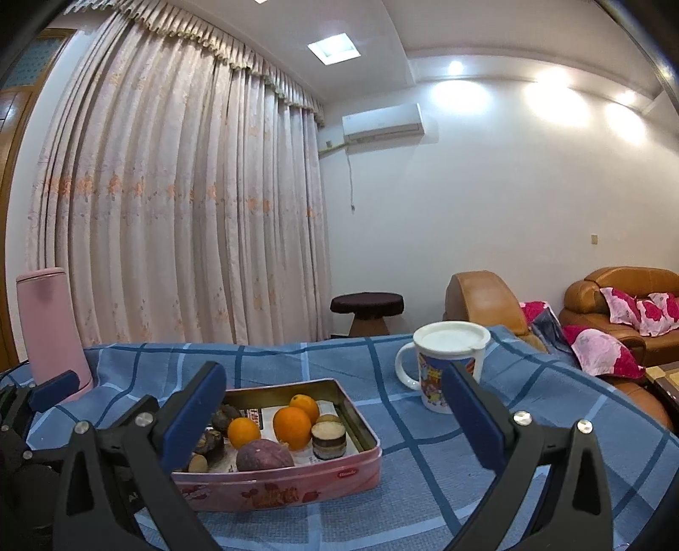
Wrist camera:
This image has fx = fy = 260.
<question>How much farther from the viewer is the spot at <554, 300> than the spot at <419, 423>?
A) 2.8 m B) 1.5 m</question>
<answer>B) 1.5 m</answer>
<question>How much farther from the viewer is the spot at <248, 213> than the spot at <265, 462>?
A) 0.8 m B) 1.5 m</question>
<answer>B) 1.5 m</answer>
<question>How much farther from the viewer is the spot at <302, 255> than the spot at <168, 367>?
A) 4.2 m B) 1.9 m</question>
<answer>B) 1.9 m</answer>
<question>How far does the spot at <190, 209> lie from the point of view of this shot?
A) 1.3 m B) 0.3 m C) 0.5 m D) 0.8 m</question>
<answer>A) 1.3 m</answer>
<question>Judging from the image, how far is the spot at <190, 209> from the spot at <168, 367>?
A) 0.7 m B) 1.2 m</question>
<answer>B) 1.2 m</answer>
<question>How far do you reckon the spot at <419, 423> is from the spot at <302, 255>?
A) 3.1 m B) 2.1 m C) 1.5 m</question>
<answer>B) 2.1 m</answer>
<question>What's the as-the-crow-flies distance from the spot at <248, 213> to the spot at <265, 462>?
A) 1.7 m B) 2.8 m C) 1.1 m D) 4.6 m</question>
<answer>A) 1.7 m</answer>
